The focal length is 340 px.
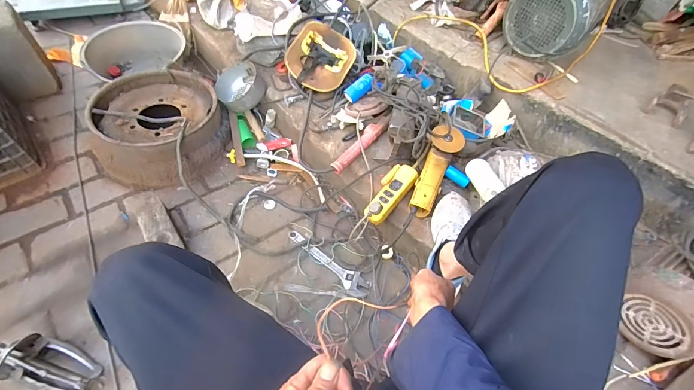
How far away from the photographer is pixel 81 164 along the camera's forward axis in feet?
3.83

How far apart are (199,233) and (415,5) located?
120.0 cm

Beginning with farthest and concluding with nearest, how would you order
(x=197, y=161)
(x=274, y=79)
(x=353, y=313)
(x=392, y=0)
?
1. (x=392, y=0)
2. (x=274, y=79)
3. (x=197, y=161)
4. (x=353, y=313)

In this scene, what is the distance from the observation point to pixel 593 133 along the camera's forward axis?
99.0 cm

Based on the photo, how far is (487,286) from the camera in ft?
1.46

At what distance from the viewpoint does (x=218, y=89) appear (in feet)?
4.31

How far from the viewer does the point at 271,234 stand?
1053 millimetres

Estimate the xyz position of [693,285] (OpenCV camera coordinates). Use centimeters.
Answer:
(66.6, 17.4, 65.2)

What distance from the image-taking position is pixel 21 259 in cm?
94.6

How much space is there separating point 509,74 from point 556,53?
6.12 inches

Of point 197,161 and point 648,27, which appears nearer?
point 197,161

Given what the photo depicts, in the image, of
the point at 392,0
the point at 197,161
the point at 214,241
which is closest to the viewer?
the point at 214,241

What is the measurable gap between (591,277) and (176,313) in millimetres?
485

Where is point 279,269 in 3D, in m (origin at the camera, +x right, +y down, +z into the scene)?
(-0.194, 0.215, 0.980)

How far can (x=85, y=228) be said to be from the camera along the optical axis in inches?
40.12

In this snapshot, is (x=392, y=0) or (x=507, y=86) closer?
(x=507, y=86)

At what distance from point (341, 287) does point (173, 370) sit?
58.8 cm

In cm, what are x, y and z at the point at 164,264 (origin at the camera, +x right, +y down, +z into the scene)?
(-23.6, 8.9, 43.8)

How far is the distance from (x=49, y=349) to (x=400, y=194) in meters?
0.94

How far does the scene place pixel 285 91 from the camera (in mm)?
1243

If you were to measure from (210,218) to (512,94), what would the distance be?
1057mm

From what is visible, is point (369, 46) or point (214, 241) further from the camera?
point (369, 46)

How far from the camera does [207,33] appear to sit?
1.51 meters
